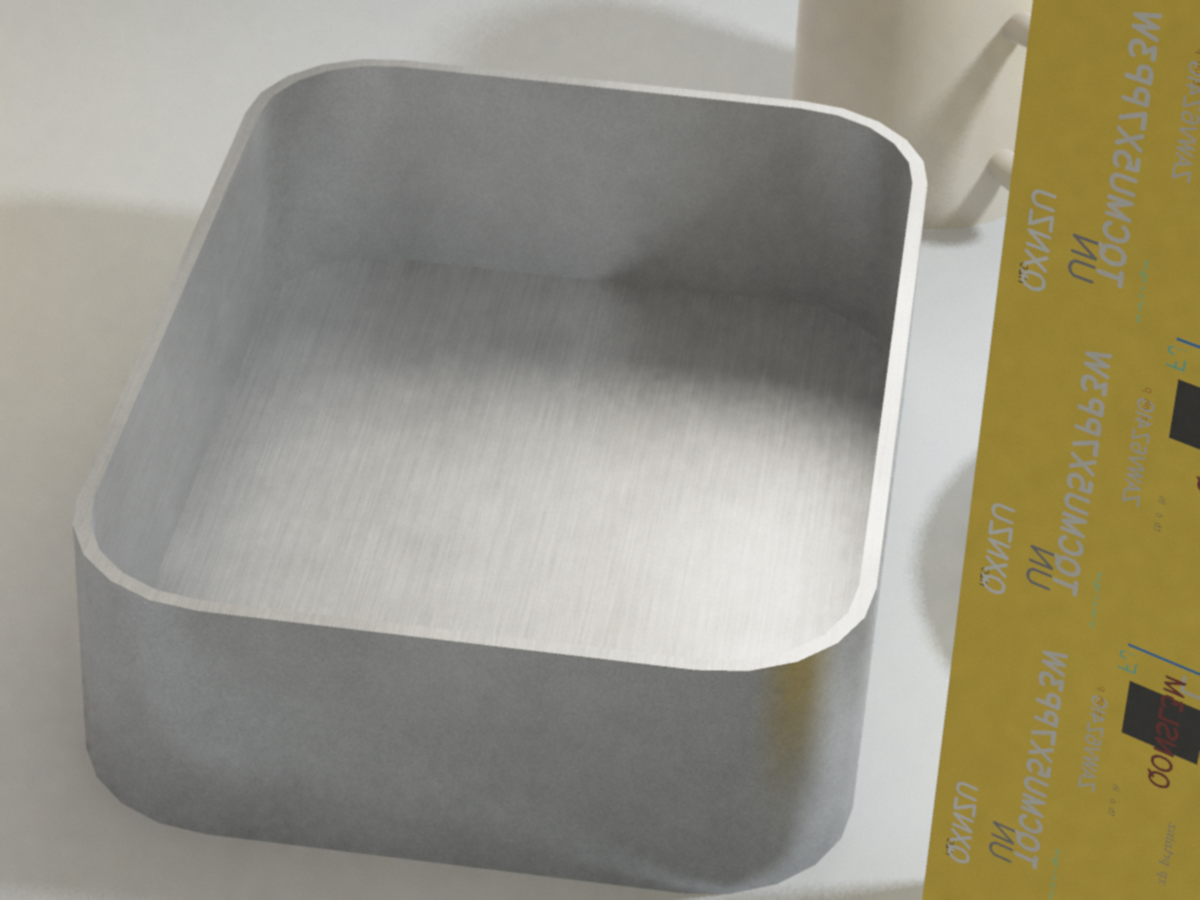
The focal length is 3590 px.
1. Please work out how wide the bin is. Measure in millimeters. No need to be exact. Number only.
197
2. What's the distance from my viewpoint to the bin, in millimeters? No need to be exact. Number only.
1009
